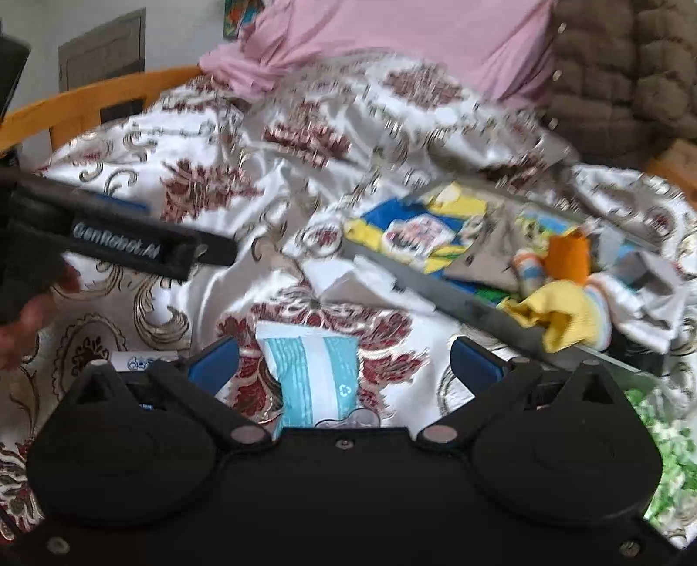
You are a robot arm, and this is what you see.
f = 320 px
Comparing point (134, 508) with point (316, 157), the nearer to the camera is point (134, 508).
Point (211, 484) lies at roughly 1.7 inches from the camera.
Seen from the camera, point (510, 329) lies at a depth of 9.4 inches.
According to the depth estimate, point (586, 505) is 1.2 inches from the camera.
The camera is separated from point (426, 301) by 11.8 inches.
